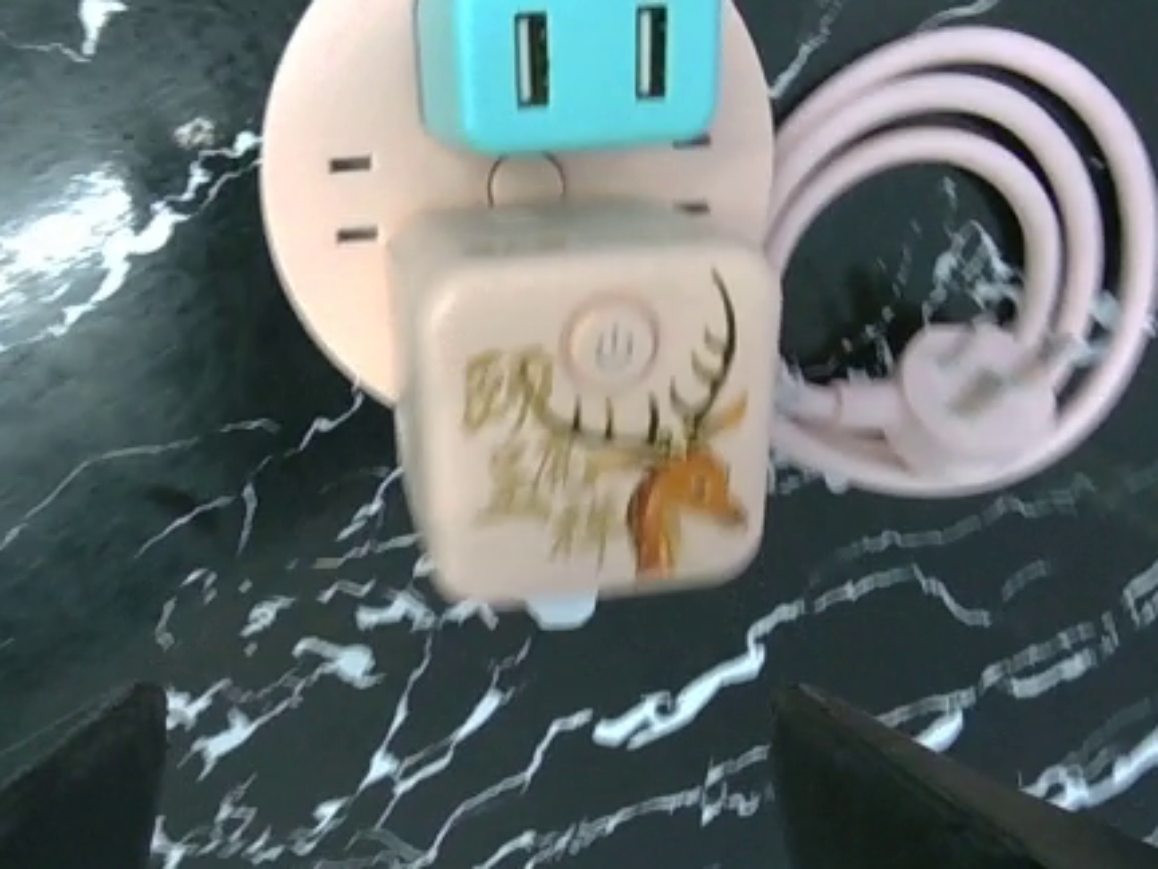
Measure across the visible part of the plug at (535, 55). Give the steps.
Physical span ≈ 4.7 cm
Opposite edges: (420, 61), (720, 47)
Span in pixels = √((720 - 420)² + (61 - 47)²) = 300 px
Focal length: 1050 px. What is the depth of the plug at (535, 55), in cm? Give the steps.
Depth = focal length · physical span / span in pixels = 1050 · 4.7 / 300 = 16.4 cm
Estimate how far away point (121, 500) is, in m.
0.246
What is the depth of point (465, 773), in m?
0.296
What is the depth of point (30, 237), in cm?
21.8
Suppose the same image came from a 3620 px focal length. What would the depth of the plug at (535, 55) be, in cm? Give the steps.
Depth = focal length · physical span / span in pixels = 3620 · 4.7 / 300 = 56.7 cm
